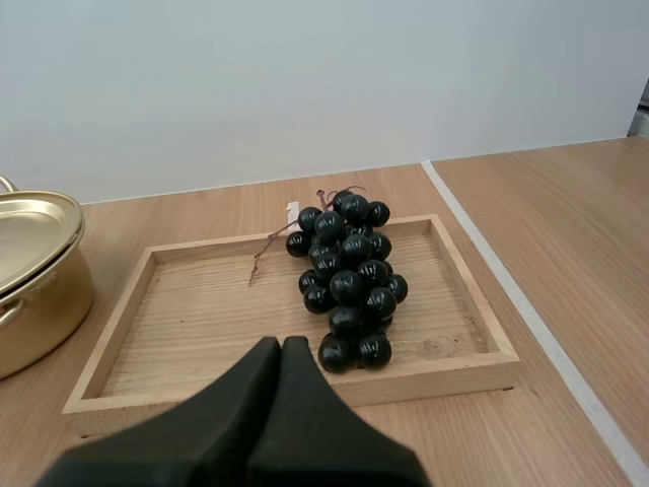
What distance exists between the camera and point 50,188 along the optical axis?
0.467 metres

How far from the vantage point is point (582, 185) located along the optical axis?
407 mm

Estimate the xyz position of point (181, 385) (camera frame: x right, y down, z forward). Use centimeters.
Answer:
(-9.3, 8.8, 24.9)

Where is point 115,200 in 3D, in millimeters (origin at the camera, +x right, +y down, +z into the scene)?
(-262, -57, 483)

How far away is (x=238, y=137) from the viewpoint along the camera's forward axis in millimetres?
449

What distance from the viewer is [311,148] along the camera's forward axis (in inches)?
18.26

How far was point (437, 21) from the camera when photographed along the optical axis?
0.394 metres

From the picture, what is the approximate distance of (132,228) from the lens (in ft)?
1.397

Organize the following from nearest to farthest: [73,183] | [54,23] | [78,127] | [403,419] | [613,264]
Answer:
1. [403,419]
2. [613,264]
3. [54,23]
4. [78,127]
5. [73,183]

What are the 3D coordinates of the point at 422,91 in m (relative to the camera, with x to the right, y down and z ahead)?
(0.105, -0.171, 0.435)

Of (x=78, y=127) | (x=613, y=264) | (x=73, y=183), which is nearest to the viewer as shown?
(x=613, y=264)

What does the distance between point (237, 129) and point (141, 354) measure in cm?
27.1

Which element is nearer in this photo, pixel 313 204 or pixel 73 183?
pixel 313 204

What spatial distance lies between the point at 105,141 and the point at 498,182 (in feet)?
1.437

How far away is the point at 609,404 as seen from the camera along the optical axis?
0.219 meters

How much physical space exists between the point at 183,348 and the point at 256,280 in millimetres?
78

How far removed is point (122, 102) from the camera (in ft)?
1.366

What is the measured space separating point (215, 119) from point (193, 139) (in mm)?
36

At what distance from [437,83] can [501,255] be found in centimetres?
21.3

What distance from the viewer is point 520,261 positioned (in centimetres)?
32.2

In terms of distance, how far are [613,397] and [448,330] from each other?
96mm

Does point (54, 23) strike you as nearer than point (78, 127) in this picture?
Yes

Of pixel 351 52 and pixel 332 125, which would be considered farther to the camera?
pixel 332 125
